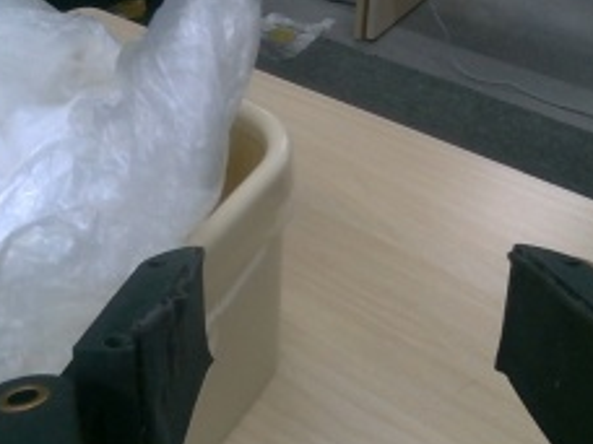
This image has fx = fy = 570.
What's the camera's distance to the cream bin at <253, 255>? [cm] 21 cm.
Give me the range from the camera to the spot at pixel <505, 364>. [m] 0.10 m.
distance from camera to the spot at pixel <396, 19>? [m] 1.88 m.
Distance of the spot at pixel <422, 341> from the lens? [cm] 32 cm.
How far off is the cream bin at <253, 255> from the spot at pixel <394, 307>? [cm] 15 cm.
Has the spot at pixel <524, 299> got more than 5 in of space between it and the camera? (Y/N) N.
